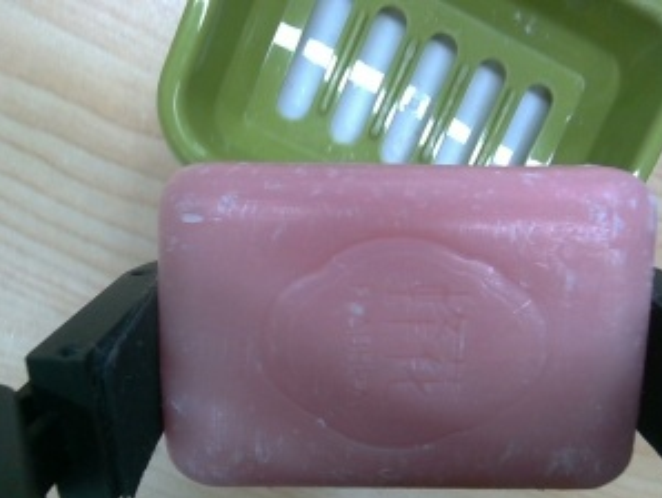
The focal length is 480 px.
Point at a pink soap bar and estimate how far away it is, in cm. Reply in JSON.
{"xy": [405, 305], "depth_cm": 6.7}
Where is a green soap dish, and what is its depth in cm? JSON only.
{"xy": [467, 83], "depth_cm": 14.4}
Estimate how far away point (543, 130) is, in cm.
14.8
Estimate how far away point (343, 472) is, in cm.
7.2
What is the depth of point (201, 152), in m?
0.117
